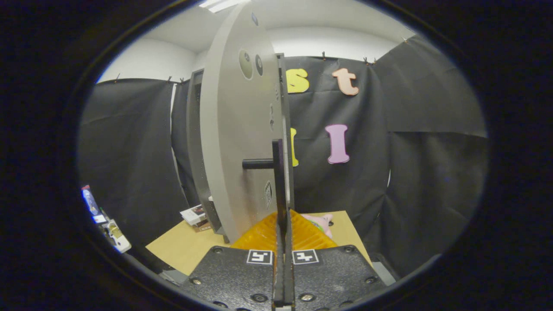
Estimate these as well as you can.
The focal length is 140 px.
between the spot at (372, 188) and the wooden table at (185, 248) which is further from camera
The spot at (372, 188), it's more distant.
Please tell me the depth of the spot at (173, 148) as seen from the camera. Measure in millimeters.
1064 mm.
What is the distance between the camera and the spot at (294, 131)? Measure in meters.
1.072 m or so.
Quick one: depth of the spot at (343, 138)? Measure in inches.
The depth is 39.5 in.
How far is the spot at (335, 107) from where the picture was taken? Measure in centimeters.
97.6 cm or so.
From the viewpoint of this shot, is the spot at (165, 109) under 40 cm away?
no
